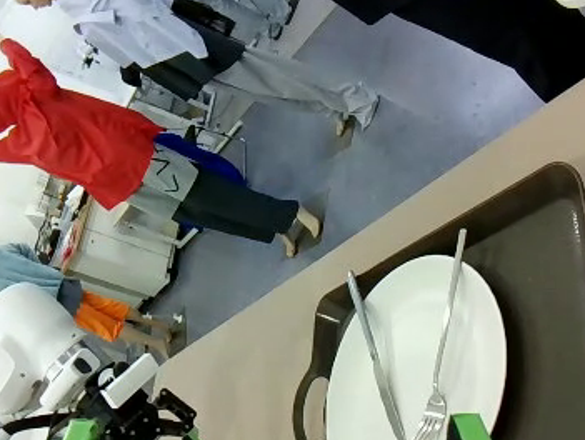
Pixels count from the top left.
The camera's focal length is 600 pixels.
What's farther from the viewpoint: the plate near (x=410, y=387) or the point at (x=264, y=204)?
point at (x=264, y=204)

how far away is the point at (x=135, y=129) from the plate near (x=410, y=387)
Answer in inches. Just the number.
88.0

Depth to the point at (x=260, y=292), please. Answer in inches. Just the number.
122.4

